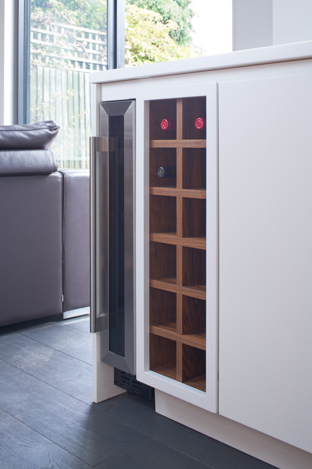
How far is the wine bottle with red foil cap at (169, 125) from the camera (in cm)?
136.8
